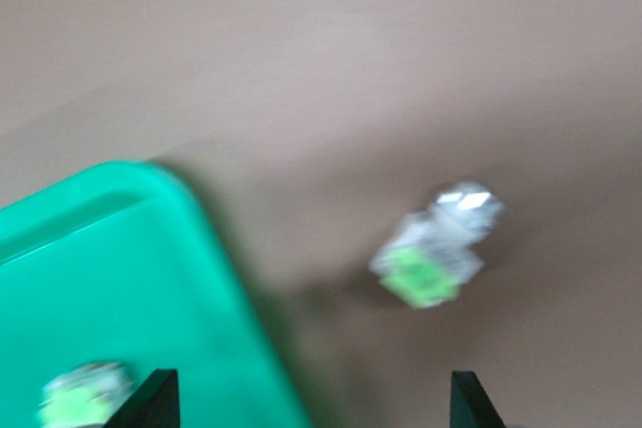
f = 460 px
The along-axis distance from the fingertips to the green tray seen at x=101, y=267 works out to 10 centimeters.
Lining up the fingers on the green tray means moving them 13 centimeters to the left and 2 centimeters up.
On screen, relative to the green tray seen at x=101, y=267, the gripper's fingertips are lower.
